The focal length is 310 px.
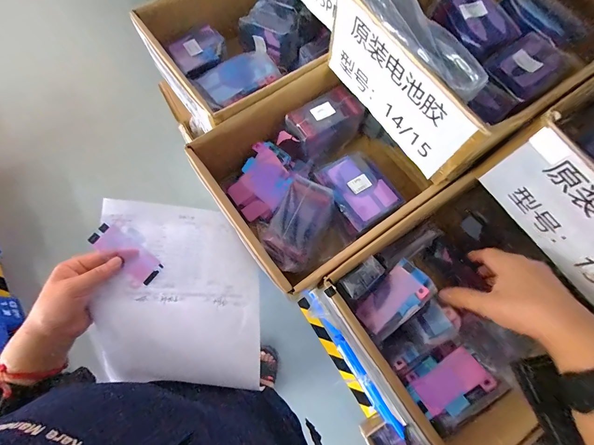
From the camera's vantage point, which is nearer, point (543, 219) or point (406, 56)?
point (406, 56)

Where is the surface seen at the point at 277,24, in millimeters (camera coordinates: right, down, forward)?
(-30, -303, 472)

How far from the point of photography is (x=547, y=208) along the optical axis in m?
0.304

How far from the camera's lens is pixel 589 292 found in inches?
12.38

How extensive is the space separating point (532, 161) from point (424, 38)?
153mm

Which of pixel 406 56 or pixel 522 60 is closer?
pixel 406 56

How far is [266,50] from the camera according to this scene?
0.498 metres

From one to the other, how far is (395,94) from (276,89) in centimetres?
15.3

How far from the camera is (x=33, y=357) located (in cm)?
34.8

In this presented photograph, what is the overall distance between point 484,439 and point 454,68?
35.7 centimetres

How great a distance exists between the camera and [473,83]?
271mm

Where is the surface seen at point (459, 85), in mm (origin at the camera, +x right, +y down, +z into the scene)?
(145, -123, 275)

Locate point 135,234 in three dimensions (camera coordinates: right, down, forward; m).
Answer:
(-0.206, 0.015, 0.394)

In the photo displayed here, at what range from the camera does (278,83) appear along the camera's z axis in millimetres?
395

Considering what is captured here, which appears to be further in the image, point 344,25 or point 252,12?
point 252,12

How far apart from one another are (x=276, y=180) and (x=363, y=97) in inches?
6.24

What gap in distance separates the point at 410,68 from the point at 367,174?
6.05 inches

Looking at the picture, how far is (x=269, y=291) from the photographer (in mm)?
1432

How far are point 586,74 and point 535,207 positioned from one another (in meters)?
0.127

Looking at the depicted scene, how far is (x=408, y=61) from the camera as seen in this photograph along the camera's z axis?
0.286 meters

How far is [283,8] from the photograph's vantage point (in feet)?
1.559

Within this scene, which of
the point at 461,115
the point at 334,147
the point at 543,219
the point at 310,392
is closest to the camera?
the point at 461,115

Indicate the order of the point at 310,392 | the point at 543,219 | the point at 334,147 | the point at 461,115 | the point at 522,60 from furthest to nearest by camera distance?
1. the point at 310,392
2. the point at 334,147
3. the point at 522,60
4. the point at 543,219
5. the point at 461,115
